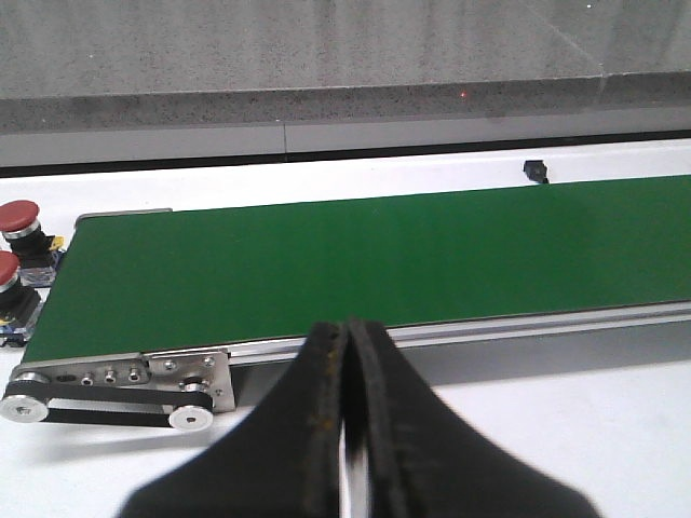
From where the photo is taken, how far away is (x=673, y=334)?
443 mm

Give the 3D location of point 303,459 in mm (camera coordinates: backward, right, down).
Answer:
(-64, -5, 27)

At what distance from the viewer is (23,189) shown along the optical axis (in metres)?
0.595

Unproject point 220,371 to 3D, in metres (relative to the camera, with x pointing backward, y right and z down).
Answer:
(-0.355, -0.084, 0.091)

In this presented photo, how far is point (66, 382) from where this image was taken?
1.103 ft

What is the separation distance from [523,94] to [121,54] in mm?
482

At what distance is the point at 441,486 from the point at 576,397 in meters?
0.385

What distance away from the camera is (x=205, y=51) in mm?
662

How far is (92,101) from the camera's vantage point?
0.568 meters

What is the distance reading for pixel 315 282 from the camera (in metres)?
0.391

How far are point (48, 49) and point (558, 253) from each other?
2.085 ft

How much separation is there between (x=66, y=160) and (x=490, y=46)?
1.754 feet

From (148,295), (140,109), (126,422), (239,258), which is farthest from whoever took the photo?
(140,109)

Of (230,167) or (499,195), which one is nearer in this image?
(499,195)

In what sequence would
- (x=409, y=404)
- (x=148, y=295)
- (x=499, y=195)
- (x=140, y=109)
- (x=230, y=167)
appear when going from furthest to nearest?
(x=230, y=167)
(x=140, y=109)
(x=499, y=195)
(x=148, y=295)
(x=409, y=404)

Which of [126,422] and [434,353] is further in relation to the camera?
[434,353]

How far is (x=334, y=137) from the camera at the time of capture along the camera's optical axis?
0.638 meters

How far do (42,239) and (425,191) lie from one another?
0.382 metres

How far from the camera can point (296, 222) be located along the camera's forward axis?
0.445 m

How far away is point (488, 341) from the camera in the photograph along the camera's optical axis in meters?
0.378

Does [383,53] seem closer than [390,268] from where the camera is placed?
No

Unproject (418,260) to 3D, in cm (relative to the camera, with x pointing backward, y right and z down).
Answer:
(-41.0, 5.6, 2.0)

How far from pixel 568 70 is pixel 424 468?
2.129 feet
